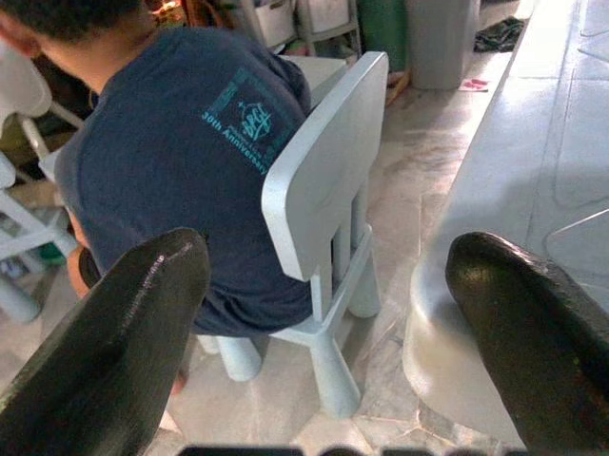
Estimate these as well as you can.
[request] So how much further back is pixel (43,303) than pixel (79,269), then in cm?
[reply] ~55.1 centimeters
[request] Compared with pixel (274,81), is pixel (378,93) farther from the camera?
[reply] yes
[request] Can you estimate how far pixel (79,269) is from pixel (45,236) in cm?
[reply] ~46.3 centimeters
[request] Pixel (378,93) and pixel (274,81): distance in cm?
[reply] ~18.2 centimeters
[request] Depth estimate for pixel (132,279), please. Answer in cm.
[reply] ~6.8 centimeters
[request] Which has the lower depth value, pixel (299,164) or pixel (45,236)?
[reply] pixel (299,164)
